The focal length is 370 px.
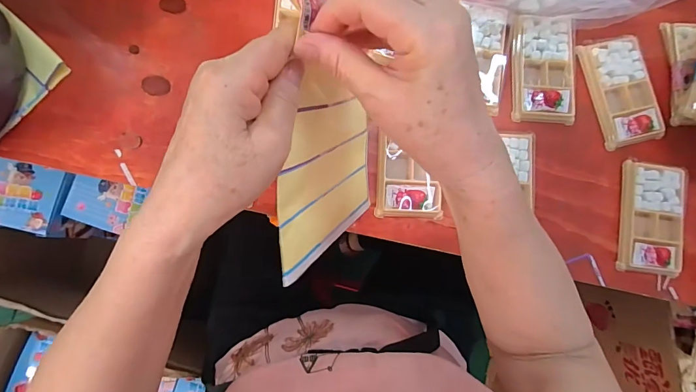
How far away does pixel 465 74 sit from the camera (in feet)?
0.628

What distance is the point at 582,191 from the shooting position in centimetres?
44.7

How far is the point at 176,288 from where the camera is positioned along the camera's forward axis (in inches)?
9.19

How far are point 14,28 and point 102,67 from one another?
0.306ft

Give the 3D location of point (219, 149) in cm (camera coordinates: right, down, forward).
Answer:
(-6.6, -2.4, 18.8)

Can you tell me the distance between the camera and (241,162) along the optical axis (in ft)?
0.629

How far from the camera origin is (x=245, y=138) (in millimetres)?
193

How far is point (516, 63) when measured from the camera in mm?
458

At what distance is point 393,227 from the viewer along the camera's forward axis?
0.430 metres

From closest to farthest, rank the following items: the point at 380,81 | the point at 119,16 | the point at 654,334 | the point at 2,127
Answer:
the point at 380,81 < the point at 2,127 < the point at 119,16 < the point at 654,334

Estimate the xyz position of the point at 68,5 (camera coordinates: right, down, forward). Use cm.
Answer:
(-31.8, -21.6, 41.8)

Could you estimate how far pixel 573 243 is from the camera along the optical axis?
453 millimetres

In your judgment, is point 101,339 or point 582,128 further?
point 582,128

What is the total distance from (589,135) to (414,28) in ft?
1.296

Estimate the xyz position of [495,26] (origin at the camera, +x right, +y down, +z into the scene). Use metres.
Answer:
(0.181, -0.208, 0.451)

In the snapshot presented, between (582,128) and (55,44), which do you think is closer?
(55,44)

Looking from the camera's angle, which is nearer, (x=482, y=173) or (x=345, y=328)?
(x=482, y=173)

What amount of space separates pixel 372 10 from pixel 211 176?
0.383 ft

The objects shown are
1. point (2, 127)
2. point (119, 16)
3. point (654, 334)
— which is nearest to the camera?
point (2, 127)

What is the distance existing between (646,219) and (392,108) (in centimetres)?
43.1

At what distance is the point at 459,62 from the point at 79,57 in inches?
17.09

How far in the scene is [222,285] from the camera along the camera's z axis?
0.596 meters

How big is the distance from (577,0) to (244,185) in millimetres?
486
